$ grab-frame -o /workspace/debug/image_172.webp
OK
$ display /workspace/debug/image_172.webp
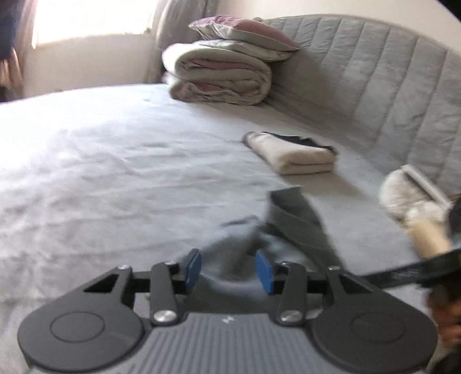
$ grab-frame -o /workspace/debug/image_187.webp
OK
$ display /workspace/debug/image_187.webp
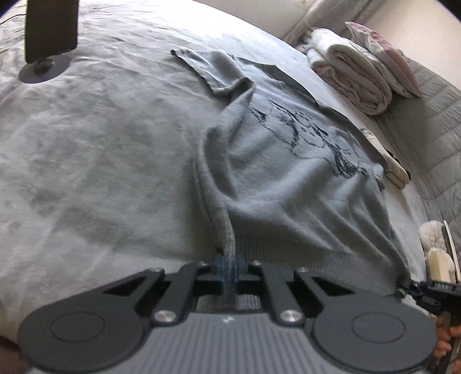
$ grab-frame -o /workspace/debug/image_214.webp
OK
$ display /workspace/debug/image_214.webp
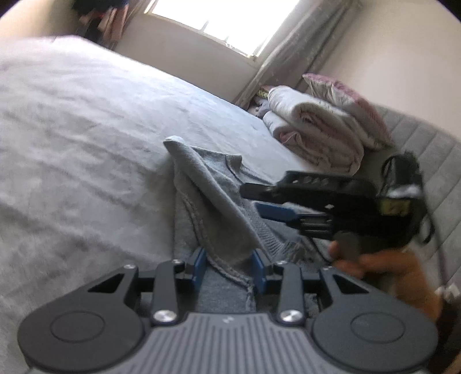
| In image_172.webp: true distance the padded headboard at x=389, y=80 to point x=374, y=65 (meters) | 0.096 |
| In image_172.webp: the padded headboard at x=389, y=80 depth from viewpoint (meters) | 0.535 |
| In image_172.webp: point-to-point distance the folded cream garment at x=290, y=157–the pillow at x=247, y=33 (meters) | 0.747 |
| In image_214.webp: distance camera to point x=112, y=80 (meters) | 0.425 |
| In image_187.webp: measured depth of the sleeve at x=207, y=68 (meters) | 0.324 |
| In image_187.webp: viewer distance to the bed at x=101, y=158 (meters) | 0.153 |
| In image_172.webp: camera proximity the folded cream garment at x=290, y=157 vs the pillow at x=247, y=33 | folded cream garment |
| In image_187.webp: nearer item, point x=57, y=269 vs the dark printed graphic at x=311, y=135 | point x=57, y=269 |
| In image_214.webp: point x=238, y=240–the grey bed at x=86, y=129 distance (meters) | 0.209 |
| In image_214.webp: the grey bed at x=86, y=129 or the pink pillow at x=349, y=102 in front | grey bed |
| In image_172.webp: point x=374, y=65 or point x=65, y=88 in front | point x=374, y=65 |
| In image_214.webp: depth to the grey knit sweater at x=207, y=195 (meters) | 0.192 |
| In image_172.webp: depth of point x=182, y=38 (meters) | 1.722 |
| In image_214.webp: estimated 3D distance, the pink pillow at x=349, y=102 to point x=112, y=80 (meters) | 0.972 |
